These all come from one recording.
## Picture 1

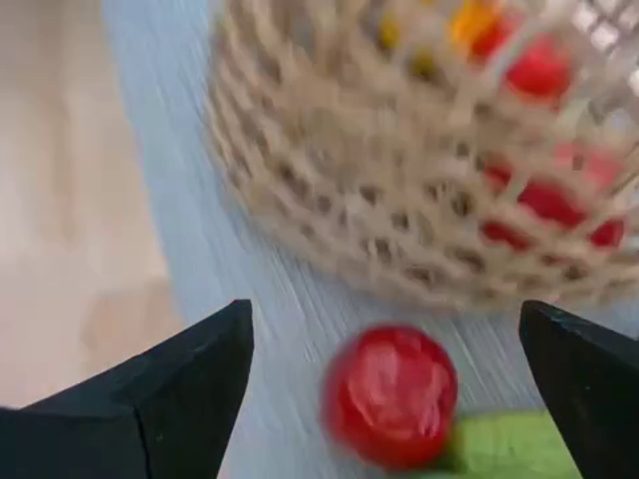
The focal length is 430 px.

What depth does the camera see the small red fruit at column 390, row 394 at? 16.8 centimetres
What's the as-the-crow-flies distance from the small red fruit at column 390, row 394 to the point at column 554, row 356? 9.0 centimetres
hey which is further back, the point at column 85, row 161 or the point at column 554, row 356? The point at column 85, row 161
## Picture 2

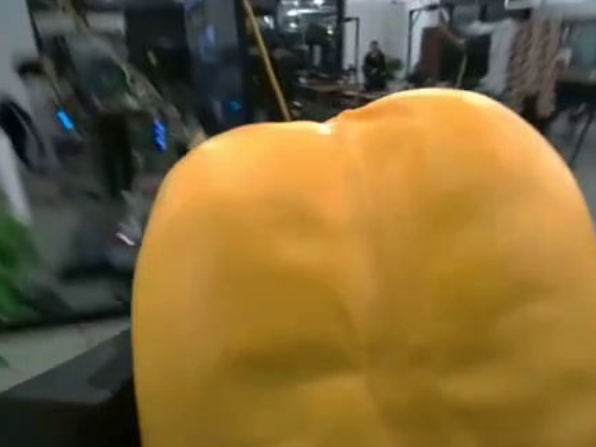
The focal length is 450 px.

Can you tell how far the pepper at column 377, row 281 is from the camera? 6.2 centimetres
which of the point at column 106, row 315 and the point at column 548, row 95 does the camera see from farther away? The point at column 548, row 95
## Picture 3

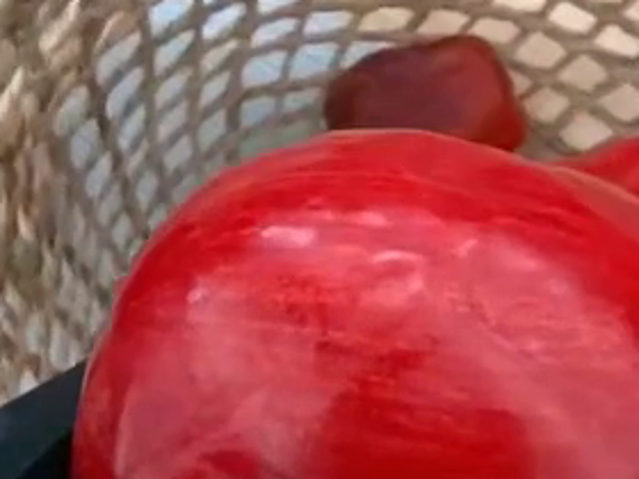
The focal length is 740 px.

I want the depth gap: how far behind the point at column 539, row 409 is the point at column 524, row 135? 25.7 centimetres
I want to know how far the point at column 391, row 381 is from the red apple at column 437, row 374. 0.4 centimetres
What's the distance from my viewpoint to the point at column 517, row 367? 6.3 centimetres
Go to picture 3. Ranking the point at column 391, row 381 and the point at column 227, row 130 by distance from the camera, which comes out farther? The point at column 227, row 130
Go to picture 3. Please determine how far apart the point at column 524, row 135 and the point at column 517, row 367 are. 27.2 centimetres
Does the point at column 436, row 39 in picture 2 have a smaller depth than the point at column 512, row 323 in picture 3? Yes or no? No
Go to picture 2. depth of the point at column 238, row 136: 7.0 centimetres
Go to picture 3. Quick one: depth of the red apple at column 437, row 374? 6.3 centimetres
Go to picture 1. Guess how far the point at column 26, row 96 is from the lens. 29.9 centimetres
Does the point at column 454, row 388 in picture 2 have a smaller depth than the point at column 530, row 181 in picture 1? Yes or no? Yes
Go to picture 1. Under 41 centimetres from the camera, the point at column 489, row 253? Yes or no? Yes
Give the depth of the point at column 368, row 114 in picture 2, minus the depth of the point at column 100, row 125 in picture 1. -22.2 centimetres
